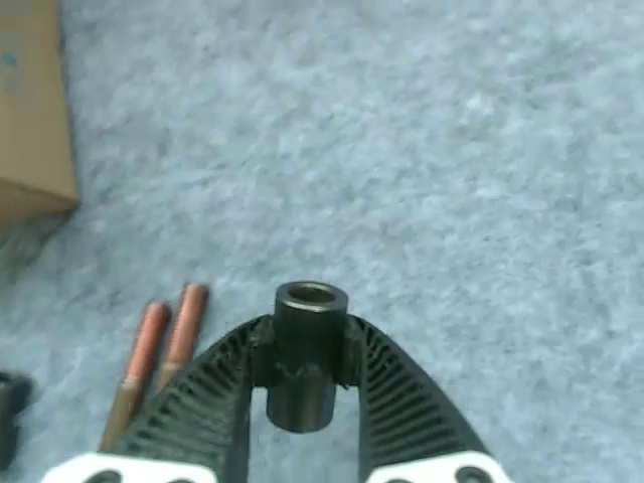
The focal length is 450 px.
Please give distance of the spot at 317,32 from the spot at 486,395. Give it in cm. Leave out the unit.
13.8
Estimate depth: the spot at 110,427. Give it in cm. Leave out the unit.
16.1
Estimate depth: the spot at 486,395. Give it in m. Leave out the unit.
0.141
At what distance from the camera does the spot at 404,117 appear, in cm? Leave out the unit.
15.7
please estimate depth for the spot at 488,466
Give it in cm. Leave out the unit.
7.3
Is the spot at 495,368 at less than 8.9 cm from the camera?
no
